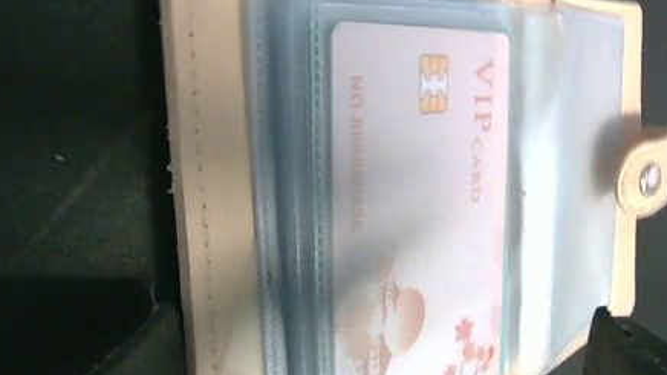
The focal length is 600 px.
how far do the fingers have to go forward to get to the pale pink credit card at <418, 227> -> 2.8 centimeters.
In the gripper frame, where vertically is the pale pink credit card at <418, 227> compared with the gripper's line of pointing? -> Up: 0.4 centimeters.
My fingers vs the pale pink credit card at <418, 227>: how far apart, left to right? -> Right: 0.6 centimeters.
